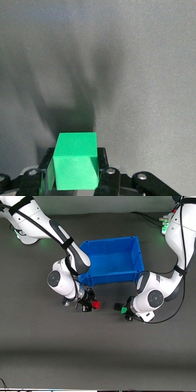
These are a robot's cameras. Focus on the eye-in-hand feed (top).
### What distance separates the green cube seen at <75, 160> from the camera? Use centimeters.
14 centimeters

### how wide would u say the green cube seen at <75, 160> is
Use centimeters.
3 centimeters

